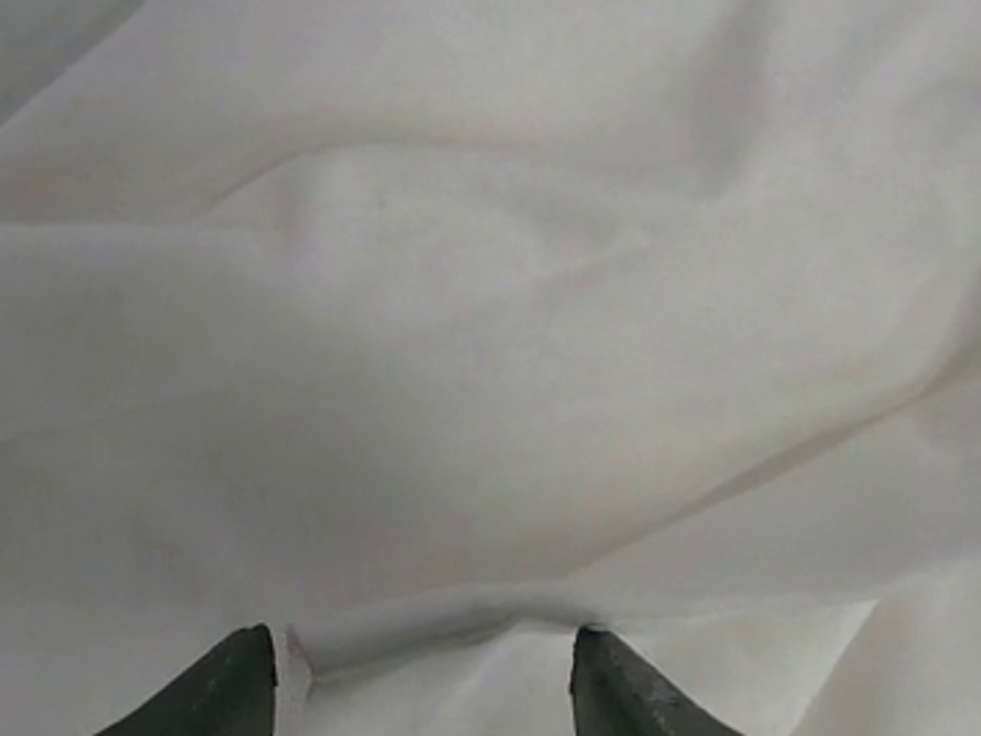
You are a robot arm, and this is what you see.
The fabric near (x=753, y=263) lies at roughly one hundred forty-five millimetres from the camera.
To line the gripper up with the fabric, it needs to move forty-five millimetres to the right.
